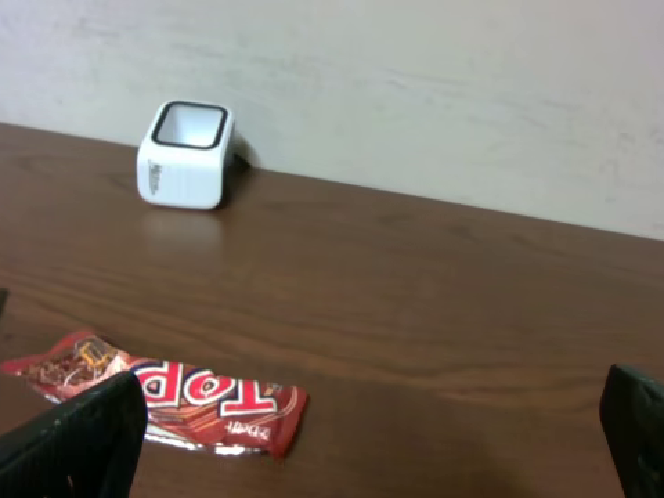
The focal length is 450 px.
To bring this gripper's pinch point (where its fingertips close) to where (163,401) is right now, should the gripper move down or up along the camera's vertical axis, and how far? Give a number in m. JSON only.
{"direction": "down", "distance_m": 0.054}

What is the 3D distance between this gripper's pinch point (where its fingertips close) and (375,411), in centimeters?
21.4

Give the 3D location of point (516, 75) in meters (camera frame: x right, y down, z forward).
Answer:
(0.218, -0.205, 0.509)

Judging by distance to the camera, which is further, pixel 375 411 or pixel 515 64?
pixel 515 64

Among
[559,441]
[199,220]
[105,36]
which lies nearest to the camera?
[559,441]

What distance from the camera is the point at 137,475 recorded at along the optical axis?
0.247 metres

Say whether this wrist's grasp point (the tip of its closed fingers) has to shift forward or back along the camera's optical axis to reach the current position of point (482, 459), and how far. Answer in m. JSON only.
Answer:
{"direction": "forward", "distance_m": 0.175}

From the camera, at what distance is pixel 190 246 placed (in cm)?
44.0

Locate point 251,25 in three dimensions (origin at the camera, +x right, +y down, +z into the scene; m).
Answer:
(-0.093, -0.262, 0.531)

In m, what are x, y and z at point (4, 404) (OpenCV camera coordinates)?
(-0.190, 0.091, 0.277)

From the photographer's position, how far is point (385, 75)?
533 mm

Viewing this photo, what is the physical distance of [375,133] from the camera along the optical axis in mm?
570

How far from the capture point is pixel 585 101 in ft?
1.675

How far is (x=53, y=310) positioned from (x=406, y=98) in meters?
0.423

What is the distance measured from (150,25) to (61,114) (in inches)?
7.29

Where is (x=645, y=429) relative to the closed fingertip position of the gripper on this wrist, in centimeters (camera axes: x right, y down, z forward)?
(4.9, -0.1, -1.8)

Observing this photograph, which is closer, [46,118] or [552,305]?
[552,305]

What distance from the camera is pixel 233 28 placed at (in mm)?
536

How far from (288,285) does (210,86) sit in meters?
0.314

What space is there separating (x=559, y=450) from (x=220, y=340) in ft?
0.804

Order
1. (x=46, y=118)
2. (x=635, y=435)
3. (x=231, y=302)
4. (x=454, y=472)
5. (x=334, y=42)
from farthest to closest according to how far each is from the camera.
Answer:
(x=46, y=118)
(x=334, y=42)
(x=231, y=302)
(x=454, y=472)
(x=635, y=435)

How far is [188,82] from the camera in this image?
0.576m

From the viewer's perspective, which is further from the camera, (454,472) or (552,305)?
(552,305)

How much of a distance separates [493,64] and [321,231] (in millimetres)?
280

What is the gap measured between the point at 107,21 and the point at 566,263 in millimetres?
612

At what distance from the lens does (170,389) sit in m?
0.272

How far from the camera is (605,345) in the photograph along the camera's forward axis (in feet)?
1.227
